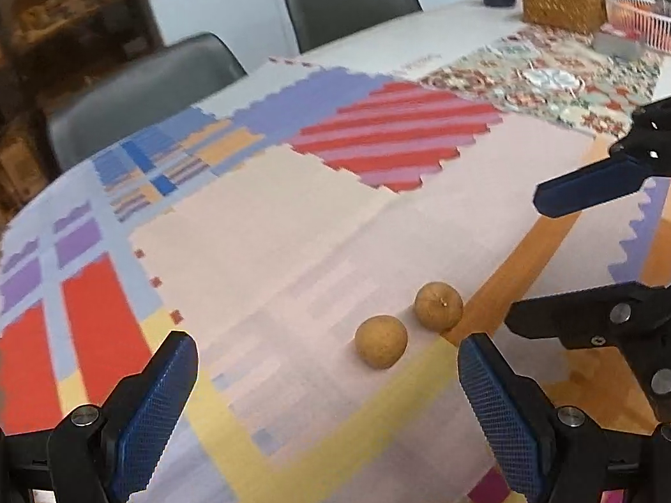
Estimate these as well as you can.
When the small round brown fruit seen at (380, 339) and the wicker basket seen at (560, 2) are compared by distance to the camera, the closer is the small round brown fruit.
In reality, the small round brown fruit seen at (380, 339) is 2.8cm wide.
